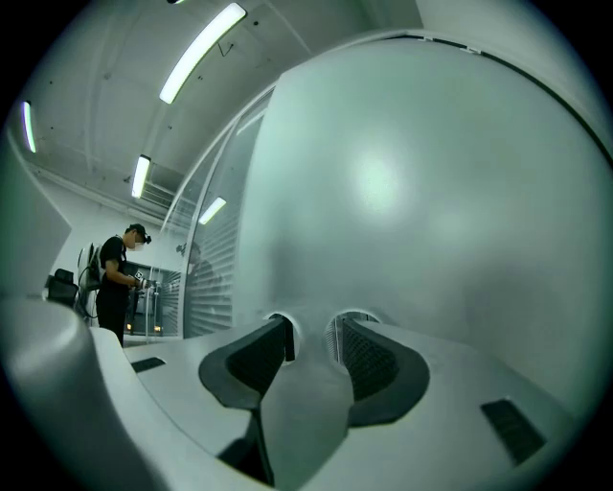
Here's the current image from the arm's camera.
The distance between the lens and point (184, 315) is 398 mm.
The distance between the lens and point (181, 285) is 463 mm.
The distance between the lens and point (192, 141) is 1802 mm.
The distance between the lens and point (178, 202) is 1296 mm.
